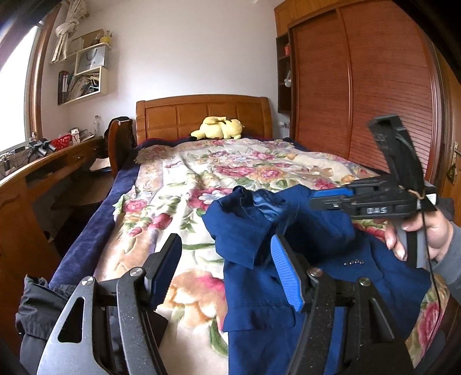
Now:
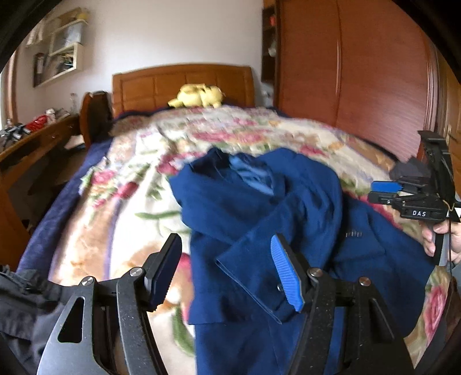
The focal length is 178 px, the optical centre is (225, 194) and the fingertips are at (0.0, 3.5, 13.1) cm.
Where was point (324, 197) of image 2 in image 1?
[333, 231]
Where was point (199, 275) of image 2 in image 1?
[232, 295]
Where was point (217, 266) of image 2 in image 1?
[246, 288]
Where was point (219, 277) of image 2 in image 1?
[248, 296]
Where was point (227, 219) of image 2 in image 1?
[254, 251]
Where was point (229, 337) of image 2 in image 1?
[255, 341]
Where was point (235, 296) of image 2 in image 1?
[260, 310]
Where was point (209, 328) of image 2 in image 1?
[240, 334]
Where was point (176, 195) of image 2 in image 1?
[210, 230]
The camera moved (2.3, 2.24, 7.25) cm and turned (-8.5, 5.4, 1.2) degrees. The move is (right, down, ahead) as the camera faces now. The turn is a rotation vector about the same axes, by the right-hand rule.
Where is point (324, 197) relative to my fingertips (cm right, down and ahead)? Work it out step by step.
In image 1: (333, 231)
Lens distortion: too large to triangulate
Estimated depth ≈ 30.6 cm
Right of the camera ≈ 19.0 cm
Down from the camera ≈ 0.6 cm
From the fingertips = (right, down, depth) - fingertips = (19.0, 0.6, 30.6) - (0.0, 3.5, 13.1) = (19.0, -2.9, 17.5) cm
Would closing now pinch that exact spot? no
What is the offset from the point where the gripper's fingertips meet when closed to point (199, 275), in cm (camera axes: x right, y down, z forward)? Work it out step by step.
In image 1: (232, 295)
Lens distortion: too large to triangulate
Estimated depth ≈ 20.9 cm
Right of the camera ≈ -3.4 cm
Down from the camera ≈ 10.4 cm
From the fingertips = (right, down, depth) - fingertips = (-3.4, 10.4, 20.9) - (0.0, 3.5, 13.1) = (-3.4, 6.9, 7.8) cm
Would closing now pinch that exact spot? no
